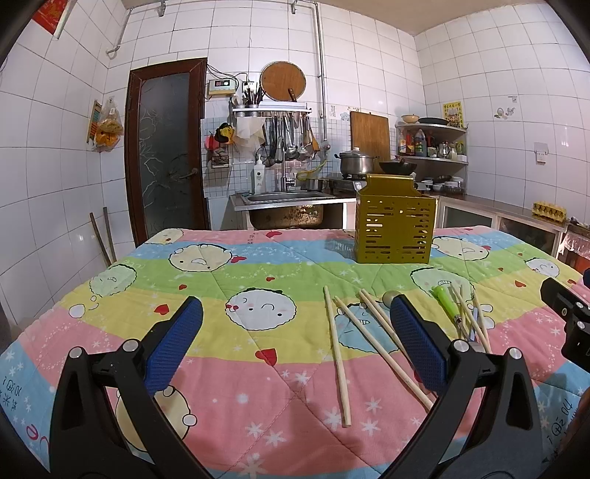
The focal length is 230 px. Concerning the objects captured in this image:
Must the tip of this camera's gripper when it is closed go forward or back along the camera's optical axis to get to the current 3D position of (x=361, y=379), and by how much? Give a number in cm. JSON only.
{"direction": "forward", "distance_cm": 4.0}

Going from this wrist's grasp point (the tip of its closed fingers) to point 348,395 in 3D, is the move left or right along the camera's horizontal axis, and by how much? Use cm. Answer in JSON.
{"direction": "right", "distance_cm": 4.6}

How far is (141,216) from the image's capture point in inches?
57.97

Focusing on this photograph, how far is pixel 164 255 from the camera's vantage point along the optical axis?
1.446ft

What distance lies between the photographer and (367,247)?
417 millimetres

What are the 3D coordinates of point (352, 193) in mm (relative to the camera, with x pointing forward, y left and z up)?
(1400, -365, 263)

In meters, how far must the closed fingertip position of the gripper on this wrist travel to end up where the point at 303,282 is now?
0.228

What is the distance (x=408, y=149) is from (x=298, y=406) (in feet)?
7.588

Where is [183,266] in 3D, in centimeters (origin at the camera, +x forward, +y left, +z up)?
(39.7, 21.5, -6.2)

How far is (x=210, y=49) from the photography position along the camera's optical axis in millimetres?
1264

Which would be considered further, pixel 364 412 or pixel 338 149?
pixel 338 149

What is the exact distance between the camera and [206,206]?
1.617 m

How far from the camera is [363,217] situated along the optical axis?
15.84 inches

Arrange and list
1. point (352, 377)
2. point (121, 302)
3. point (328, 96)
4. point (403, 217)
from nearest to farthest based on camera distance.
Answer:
point (352, 377), point (121, 302), point (403, 217), point (328, 96)

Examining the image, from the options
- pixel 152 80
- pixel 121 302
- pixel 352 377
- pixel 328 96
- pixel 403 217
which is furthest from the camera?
pixel 328 96

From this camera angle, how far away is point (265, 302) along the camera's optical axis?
30.4 cm

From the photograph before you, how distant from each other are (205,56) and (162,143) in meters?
0.782

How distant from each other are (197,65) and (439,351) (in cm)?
198.9

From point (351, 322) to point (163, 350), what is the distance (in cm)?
22.9

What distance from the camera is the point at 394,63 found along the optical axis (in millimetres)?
1749

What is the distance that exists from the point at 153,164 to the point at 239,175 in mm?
689

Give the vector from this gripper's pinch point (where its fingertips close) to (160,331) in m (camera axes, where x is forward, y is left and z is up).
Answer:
(-0.058, 0.053, -0.003)

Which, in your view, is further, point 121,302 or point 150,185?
point 150,185

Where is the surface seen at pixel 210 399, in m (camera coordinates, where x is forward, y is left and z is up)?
(0.147, 0.073, -0.141)

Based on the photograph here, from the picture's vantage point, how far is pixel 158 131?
1.359m

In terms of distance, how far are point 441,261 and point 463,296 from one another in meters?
0.132

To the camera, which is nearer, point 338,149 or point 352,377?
point 352,377
